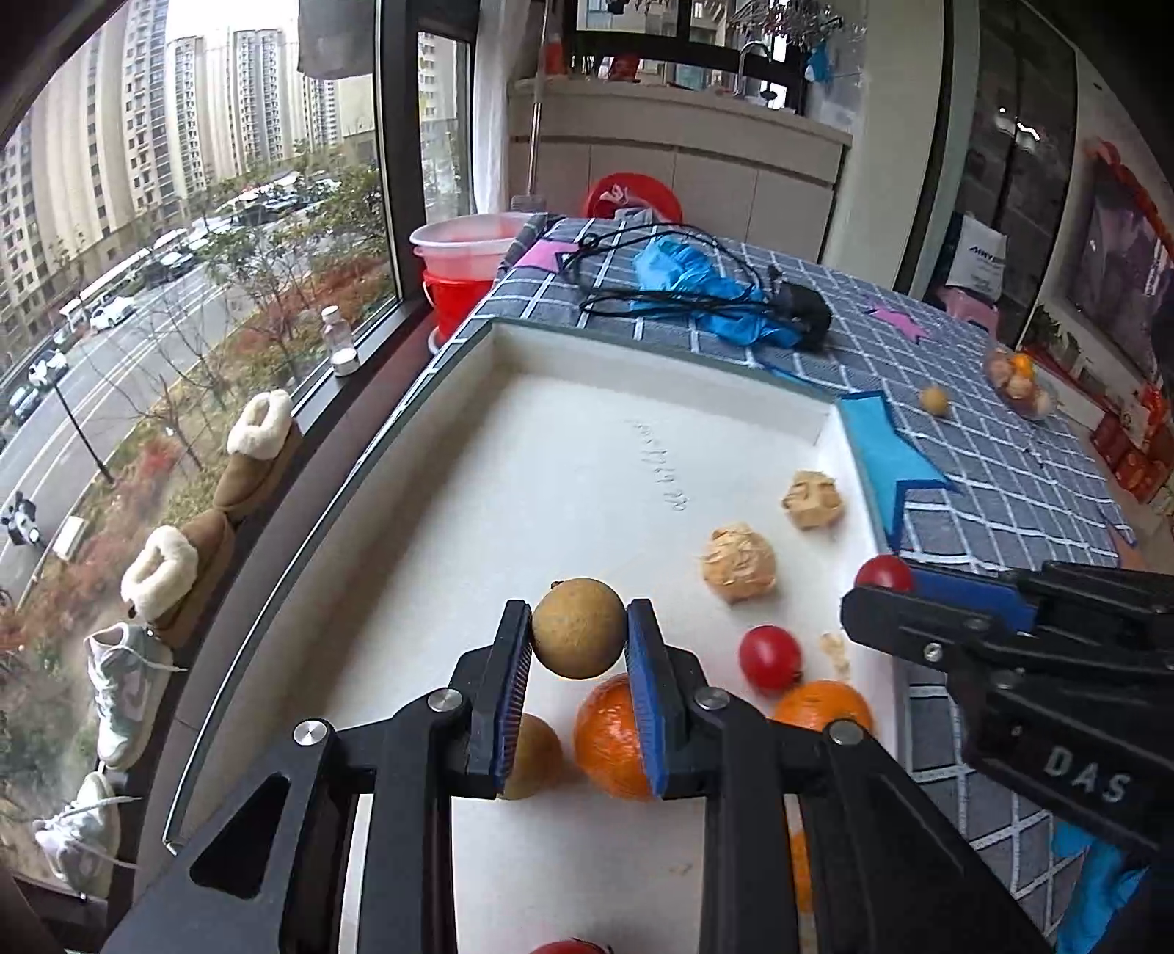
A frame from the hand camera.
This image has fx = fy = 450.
The round tan-brown fruit at (x=580, y=624) is approximately 0.9 inches in width.
The depth of the white tray at (x=515, y=475) is 8.1 inches.
